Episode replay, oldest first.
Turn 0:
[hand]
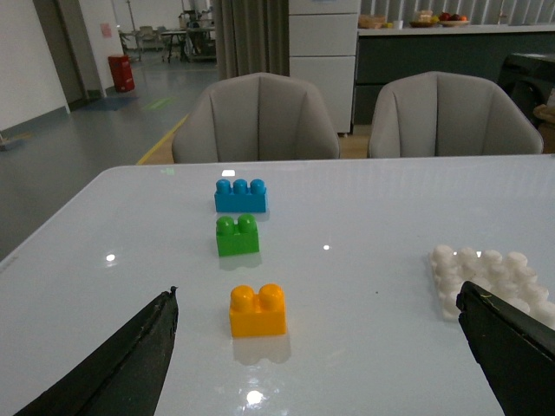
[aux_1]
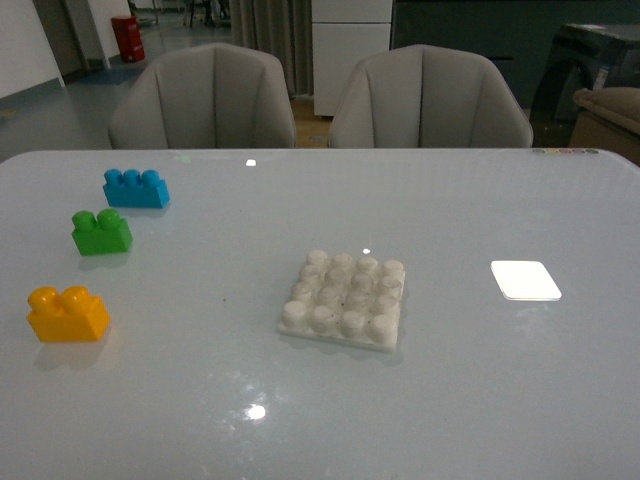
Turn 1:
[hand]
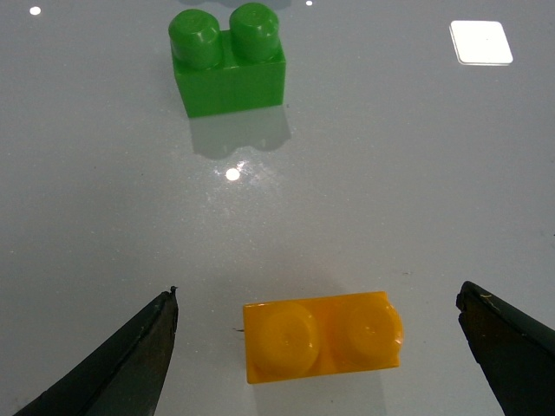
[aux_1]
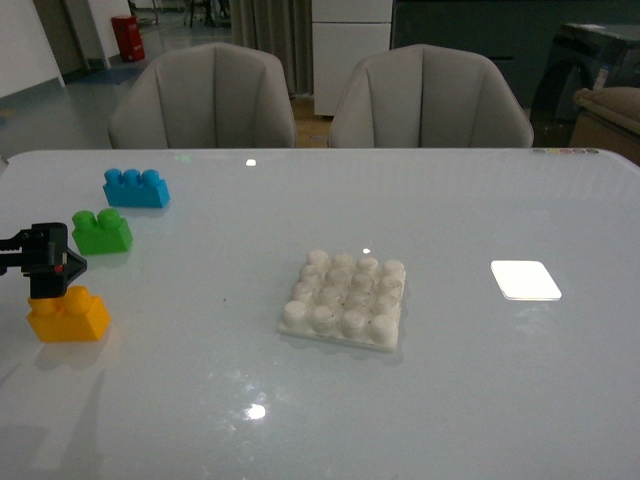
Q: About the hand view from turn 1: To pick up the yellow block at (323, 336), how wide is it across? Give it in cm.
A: 2.9 centimeters
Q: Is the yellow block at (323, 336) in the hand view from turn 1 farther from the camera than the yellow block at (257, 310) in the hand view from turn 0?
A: no
